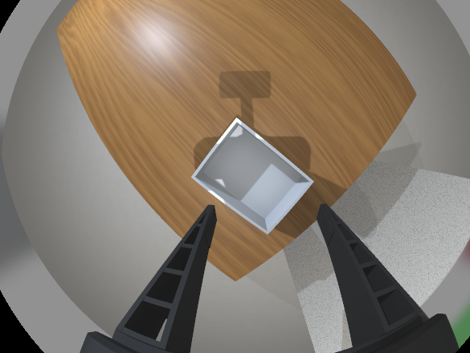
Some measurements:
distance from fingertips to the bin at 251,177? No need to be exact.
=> 21 cm
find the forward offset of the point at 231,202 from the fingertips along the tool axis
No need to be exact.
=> 14 cm
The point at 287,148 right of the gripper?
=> yes
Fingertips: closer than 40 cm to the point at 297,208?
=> yes
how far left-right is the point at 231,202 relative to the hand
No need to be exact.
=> 5 cm to the left
